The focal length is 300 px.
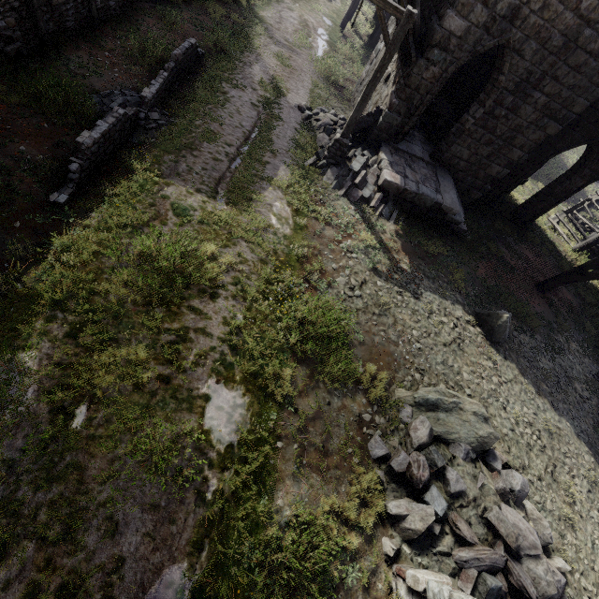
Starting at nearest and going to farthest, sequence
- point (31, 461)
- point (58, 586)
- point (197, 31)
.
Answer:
point (58, 586), point (31, 461), point (197, 31)

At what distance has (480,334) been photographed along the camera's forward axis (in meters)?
9.76

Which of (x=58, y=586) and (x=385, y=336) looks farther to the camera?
(x=385, y=336)

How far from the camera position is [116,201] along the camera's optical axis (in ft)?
21.7

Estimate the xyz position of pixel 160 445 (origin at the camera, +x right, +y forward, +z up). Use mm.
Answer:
(-2128, 4586, -2243)

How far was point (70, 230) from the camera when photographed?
6.03 m

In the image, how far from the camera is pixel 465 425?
260 inches

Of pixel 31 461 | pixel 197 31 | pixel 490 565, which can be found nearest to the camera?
pixel 31 461

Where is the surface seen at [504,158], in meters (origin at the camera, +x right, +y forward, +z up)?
(8.31, 12.12, 5.70)

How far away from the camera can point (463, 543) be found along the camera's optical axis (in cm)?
543

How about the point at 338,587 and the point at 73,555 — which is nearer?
the point at 73,555

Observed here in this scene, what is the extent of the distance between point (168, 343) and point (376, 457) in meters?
4.59

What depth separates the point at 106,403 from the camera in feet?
15.4

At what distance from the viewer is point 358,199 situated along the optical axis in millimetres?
10930

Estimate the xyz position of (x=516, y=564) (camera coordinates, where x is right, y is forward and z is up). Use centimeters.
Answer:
(393, 543, -481)

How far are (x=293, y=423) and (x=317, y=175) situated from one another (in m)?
8.40

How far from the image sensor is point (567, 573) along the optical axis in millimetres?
6570

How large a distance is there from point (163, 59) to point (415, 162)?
33.4ft

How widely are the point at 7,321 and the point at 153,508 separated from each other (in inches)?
146

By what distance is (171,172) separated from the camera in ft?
25.9

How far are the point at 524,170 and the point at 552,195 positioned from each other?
248 centimetres

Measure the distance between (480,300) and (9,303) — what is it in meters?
12.7

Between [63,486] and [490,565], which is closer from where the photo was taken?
[63,486]
